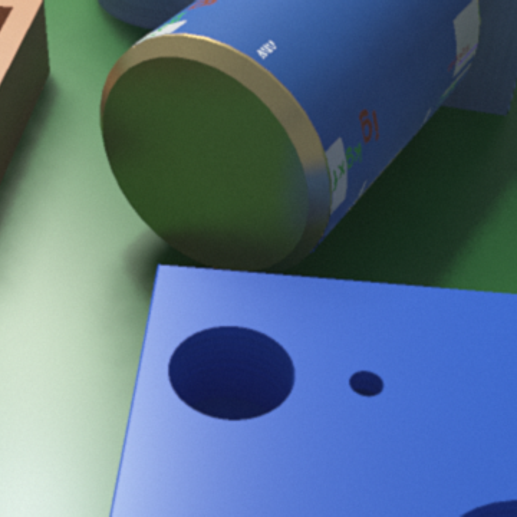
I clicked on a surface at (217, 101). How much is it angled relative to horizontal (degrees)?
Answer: 90
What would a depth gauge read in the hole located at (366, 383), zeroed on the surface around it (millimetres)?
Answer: 6
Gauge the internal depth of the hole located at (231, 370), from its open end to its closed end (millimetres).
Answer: 25
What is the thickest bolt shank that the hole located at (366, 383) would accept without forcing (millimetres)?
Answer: 7
